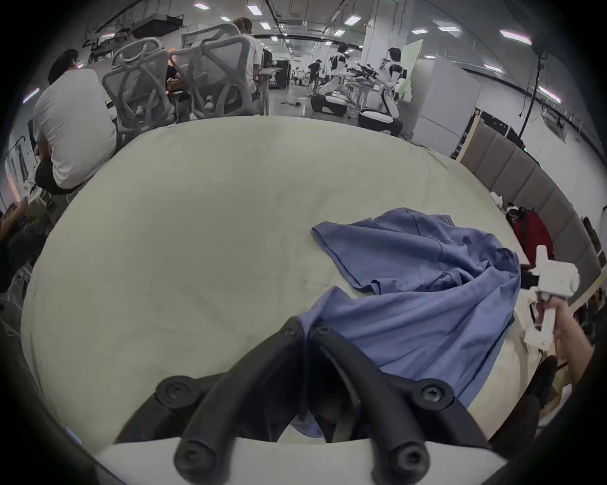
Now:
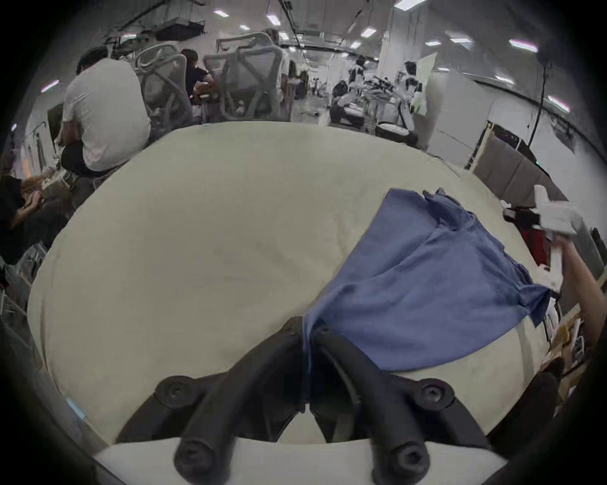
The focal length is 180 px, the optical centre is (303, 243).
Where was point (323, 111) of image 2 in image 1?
[305, 100]
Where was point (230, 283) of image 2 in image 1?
[160, 332]
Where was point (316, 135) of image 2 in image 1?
[283, 129]
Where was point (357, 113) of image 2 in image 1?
[339, 101]
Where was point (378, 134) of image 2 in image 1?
[360, 123]
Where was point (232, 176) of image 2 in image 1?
[176, 191]
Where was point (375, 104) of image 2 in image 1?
[358, 91]
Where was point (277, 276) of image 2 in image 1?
[203, 327]
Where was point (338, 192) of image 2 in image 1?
[291, 203]
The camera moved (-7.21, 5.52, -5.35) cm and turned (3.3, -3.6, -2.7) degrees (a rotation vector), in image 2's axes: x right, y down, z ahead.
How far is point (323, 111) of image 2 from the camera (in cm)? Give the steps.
Same point in image 1: (305, 100)
Lens distortion: too large to triangulate
Depth by eye ≈ 350.4 cm
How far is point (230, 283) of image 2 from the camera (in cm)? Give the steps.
Same point in image 1: (160, 332)
Lens distortion: too large to triangulate
Depth by eye ≈ 20.5 cm
